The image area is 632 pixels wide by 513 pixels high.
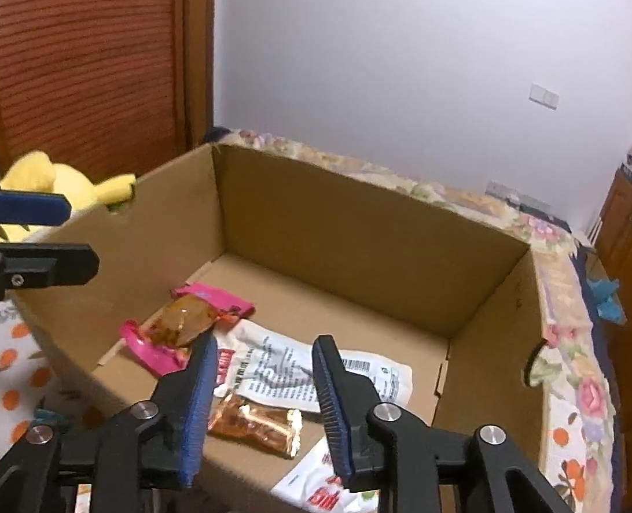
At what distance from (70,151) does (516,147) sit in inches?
86.66

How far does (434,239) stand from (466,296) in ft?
0.209

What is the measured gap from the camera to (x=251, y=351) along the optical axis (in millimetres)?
280

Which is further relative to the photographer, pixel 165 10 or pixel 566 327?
pixel 165 10

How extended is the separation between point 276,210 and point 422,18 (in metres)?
1.900

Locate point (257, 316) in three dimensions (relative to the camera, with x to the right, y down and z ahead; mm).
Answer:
(-54, 56, 326)

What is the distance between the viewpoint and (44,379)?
0.222 meters

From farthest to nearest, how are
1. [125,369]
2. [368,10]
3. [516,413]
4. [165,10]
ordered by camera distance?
[368,10], [165,10], [125,369], [516,413]

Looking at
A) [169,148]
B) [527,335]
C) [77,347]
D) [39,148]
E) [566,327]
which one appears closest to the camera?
[527,335]

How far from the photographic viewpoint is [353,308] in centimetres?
35.3

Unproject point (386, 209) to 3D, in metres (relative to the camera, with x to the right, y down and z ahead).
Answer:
(0.061, -0.039, 0.297)

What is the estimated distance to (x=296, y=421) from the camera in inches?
9.51

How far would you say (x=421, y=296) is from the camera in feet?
1.067

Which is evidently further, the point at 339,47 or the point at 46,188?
the point at 339,47

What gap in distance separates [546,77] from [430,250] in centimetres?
200.8

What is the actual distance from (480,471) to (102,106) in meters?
1.112

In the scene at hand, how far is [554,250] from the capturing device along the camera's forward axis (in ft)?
3.601

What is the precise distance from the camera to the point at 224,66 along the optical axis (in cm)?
212.3

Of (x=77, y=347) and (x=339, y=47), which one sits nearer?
(x=77, y=347)

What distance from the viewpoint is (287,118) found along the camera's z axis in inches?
87.85

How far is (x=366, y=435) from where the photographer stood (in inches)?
2.97

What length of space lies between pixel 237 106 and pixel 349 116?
797mm

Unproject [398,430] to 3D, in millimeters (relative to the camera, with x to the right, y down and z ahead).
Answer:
(20, 39, 72)
